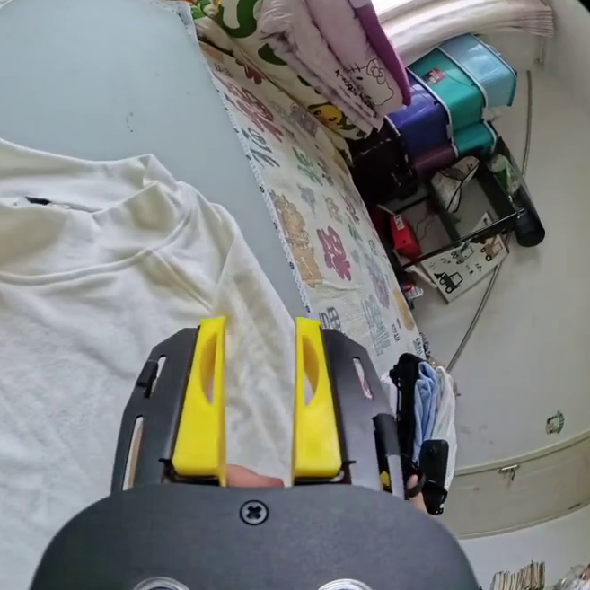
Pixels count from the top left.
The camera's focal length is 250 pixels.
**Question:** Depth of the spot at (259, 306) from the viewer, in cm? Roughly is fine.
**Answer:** 25 cm.

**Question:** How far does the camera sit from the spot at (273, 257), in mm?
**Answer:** 345 mm.

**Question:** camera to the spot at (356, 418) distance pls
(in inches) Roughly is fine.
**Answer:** 3 in.

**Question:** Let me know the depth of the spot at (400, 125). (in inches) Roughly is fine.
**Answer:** 54 in.

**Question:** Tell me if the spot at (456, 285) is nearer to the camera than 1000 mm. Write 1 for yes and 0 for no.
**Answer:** 0

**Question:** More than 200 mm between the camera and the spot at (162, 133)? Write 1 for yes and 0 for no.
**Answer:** 1

